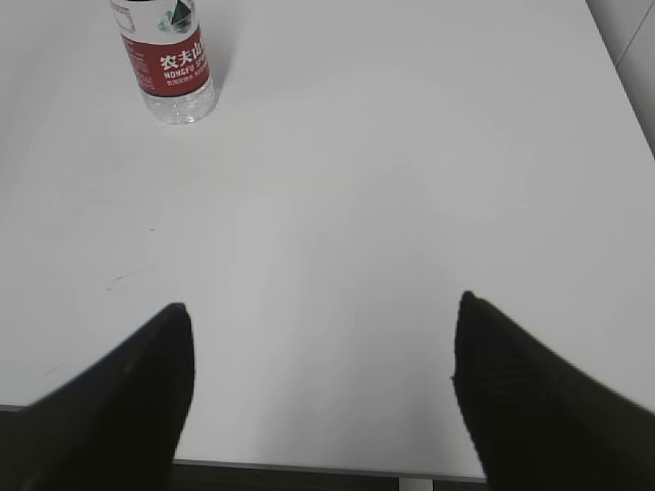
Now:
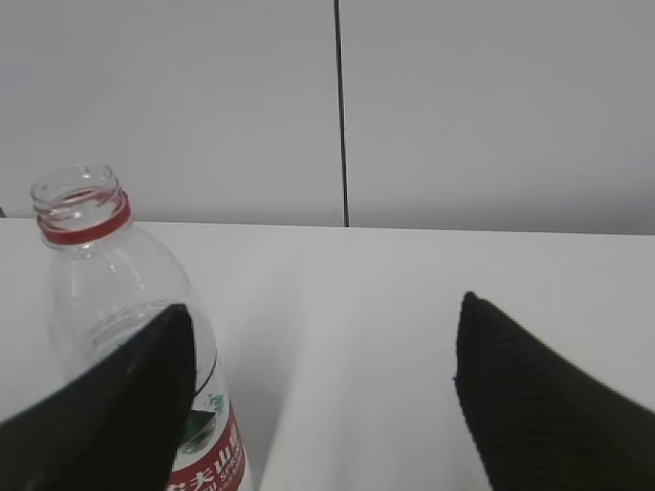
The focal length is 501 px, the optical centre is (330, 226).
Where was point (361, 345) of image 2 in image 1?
[285, 28]
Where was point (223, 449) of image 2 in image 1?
[196, 43]
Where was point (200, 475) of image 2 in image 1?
[184, 53]
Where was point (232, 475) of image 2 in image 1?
[202, 68]
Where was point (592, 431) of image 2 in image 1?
on the gripper
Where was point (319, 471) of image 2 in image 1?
[256, 90]
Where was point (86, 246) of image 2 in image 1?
out of view
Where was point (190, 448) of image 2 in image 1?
[178, 29]
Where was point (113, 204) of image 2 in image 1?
out of view
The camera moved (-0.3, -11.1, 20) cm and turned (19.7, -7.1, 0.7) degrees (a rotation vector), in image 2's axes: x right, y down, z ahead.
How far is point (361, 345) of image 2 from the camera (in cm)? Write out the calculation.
Same point in image 1: (285, 28)
Lens distortion: small
Corrected for the turn = (285, 28) rotated by (-19.7, 7.1, -0.7) degrees = (348, 210)
Shift in y = 210 - 345 = -135 px
Pixels from centre = 210 - 226 = -16 px
Depth = (focal length · move down - pixels from centre · move ahead) / shift = (501 · (-11.1) - (-16) · 20) / (-135) = (-5561.1 - (-320)) / (-135) = -5241.1 / (-135) = 38.8 cm
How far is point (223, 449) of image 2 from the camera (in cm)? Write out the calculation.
Same point in image 1: (196, 43)
Lens distortion: small
Corrected for the turn = (196, 43) rotated by (-19.7, 7.1, -0.7) degrees = (266, 226)
Shift in y = 226 - 449 = -223 px
Pixels from centre = 226 - 226 = 0 px
Depth = (focal length · move down - pixels from centre · move ahead) / shift = (501 · (-11.1) - 0 · 20) / (-223) = (-5561.1 - 0) / (-223) = -5561.1 / (-223) = 24.9 cm
